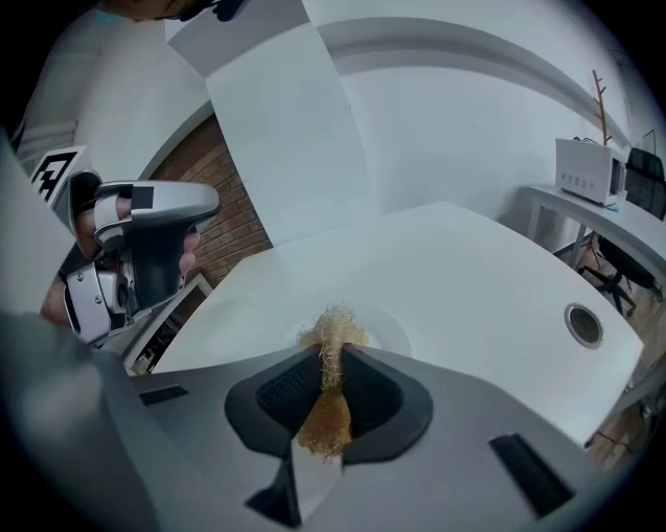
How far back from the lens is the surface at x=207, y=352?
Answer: 8.6 inches from the camera.
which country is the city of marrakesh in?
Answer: marrakesh is in morocco.
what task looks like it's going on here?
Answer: a gripper is holding a tan, bristly object over a white table, seemingly picking it up or putting it down.
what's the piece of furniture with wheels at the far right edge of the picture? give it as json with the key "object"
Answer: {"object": "office chair"}
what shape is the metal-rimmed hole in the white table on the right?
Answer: it's round.
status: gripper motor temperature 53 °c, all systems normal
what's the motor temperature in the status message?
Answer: the gripper motor temperature is 53 °c.
